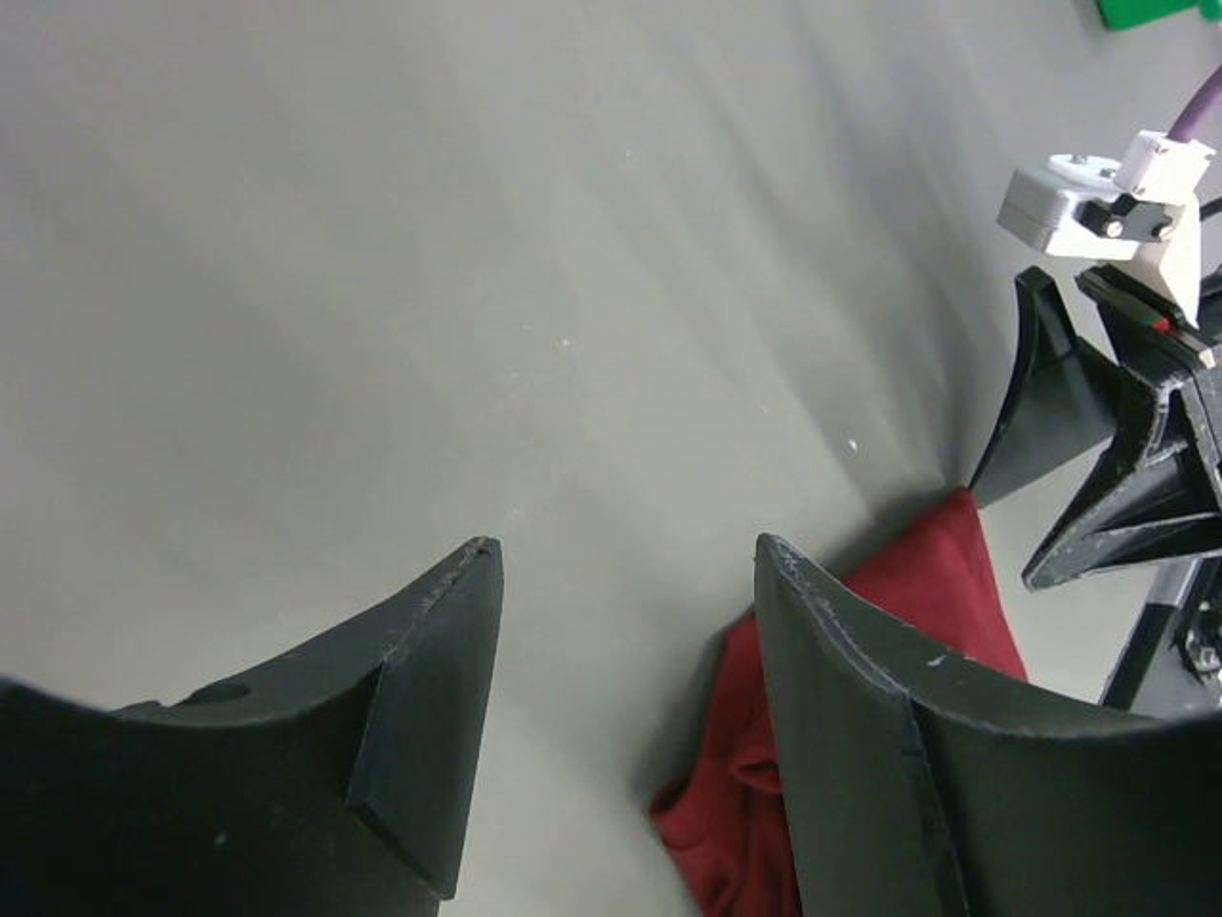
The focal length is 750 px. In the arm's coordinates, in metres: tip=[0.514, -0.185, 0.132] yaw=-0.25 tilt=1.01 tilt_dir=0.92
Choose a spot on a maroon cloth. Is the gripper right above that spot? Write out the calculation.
Maroon cloth: at (722, 830)
Spot straight below the gripper: (451, 525)
Offset right in the image ~ 0.112 m
Offset up in the image ~ -0.127 m
Image right, in the arm's axes = (cos(yaw), sin(yaw)) = (cos(-0.25), sin(-0.25)) = (0.969, -0.247)
Image up, in the arm's axes = (-sin(yaw), cos(yaw)) = (0.247, 0.969)
Move = offset right * image right + offset up * image up = 0.112 * (0.969, -0.247) + (-0.127) * (0.247, 0.969) = (0.077, -0.151) m
Goal = tip + move = (0.514, -0.185) + (0.077, -0.151) = (0.591, -0.336) m
Length of the move = sqrt(0.077**2 + (-0.151)**2) = 0.169 m
Lined up (within 0.02 m)? 0.169 >= 0.02, so no
